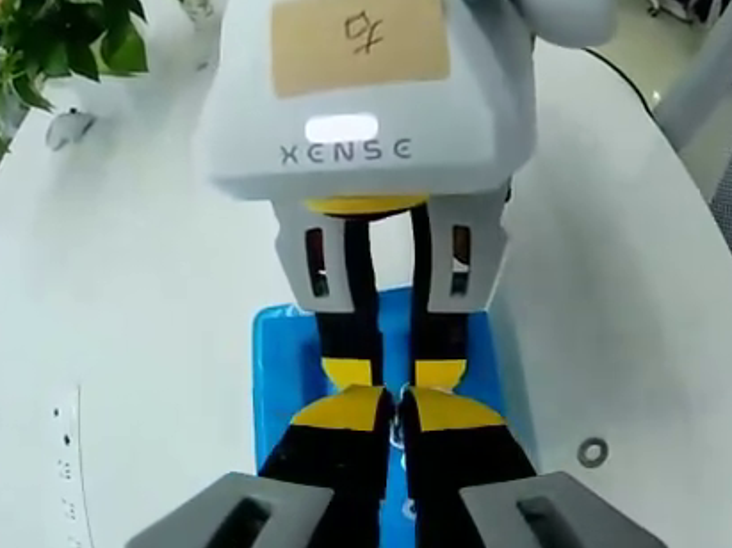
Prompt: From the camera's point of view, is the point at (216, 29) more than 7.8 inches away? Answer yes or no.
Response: yes

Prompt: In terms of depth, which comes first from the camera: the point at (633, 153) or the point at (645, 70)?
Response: the point at (633, 153)

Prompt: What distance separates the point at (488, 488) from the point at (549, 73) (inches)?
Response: about 14.4 inches

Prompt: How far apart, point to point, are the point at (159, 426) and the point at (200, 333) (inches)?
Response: about 3.3 inches

